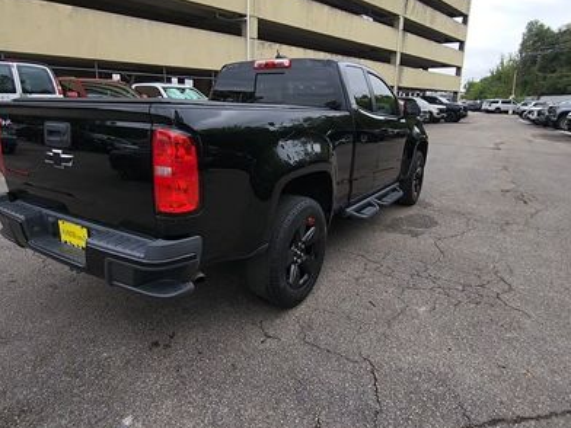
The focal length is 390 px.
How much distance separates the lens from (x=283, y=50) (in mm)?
22201

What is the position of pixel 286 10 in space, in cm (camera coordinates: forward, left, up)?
(2048, -1, 1087)

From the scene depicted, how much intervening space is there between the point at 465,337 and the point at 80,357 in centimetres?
249

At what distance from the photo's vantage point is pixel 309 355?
99.3 inches

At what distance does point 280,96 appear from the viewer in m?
3.85

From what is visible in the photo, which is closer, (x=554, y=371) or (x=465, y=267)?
(x=554, y=371)

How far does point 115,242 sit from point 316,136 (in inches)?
65.6

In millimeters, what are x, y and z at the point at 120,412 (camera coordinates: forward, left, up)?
(2009, 837, -997)

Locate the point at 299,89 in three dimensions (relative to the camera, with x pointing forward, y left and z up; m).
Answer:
(3.79, -0.13, 1.22)

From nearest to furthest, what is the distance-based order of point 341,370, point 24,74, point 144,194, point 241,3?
1. point 144,194
2. point 341,370
3. point 24,74
4. point 241,3

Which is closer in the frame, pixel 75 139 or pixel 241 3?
pixel 75 139

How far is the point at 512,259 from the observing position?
162 inches

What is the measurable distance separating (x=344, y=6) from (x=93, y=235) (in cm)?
3107

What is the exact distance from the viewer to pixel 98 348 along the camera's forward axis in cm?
249

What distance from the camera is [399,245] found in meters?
4.37

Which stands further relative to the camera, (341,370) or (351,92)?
(351,92)

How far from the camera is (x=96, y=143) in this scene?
6.96 feet

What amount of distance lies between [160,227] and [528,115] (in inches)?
1327

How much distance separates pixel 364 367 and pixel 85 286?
228 centimetres

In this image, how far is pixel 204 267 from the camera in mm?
2308

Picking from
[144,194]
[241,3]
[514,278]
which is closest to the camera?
[144,194]

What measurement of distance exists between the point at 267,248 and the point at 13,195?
1.91 m

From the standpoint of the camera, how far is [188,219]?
6.78ft
